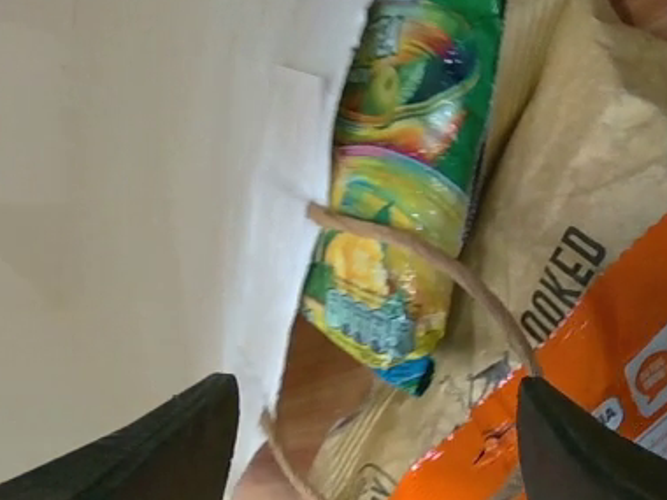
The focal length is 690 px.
> Camera's view: is leftward or rightward the way to push the orange packet @ (x=660, y=353) so it ends up touching the green packet @ (x=415, y=107)?
leftward
> Knock the green packet @ (x=415, y=107) into the orange packet @ (x=660, y=353): which way does the orange packet @ (x=660, y=353) go on camera, left or right?
right
